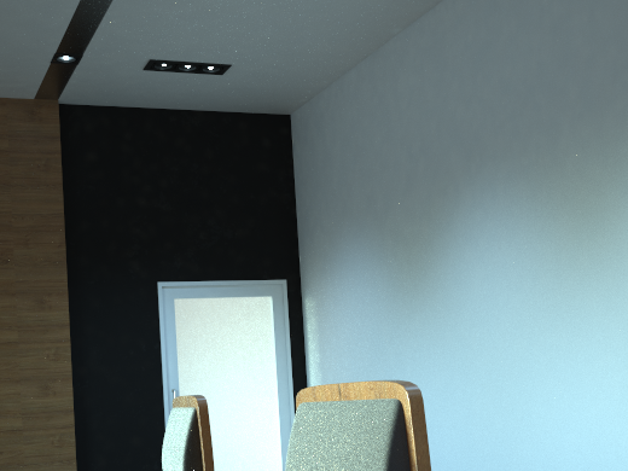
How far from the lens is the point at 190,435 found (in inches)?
79.9

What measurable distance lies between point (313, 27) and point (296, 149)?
231cm

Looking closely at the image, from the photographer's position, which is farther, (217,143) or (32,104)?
(217,143)

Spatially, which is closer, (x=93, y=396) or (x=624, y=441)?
(x=624, y=441)

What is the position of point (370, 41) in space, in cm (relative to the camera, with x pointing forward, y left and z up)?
(819, -42, 145)

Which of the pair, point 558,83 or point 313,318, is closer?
point 558,83

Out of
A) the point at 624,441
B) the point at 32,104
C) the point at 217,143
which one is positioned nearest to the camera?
the point at 624,441

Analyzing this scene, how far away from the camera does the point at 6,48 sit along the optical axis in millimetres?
7904

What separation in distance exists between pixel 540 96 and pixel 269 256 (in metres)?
4.05

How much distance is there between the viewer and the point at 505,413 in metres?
6.63

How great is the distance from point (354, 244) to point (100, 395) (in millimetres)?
2516

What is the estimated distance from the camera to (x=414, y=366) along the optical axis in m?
7.78

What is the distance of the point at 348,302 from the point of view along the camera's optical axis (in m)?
8.90

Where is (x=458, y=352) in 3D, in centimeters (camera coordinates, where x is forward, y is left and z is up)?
(719, -98, -79)

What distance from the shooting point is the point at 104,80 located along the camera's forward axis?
28.8ft

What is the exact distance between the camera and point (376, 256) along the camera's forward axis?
27.6ft

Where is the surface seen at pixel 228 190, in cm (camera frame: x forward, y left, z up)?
(980, 77, 40)

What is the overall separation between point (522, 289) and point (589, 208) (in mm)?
814

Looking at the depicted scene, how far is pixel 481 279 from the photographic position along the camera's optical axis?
6917 mm

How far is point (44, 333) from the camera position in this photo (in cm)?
889

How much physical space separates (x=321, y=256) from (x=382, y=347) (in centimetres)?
141

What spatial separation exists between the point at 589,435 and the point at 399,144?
9.78 ft

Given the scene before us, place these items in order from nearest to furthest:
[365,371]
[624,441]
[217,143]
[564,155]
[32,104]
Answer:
[624,441], [564,155], [365,371], [32,104], [217,143]
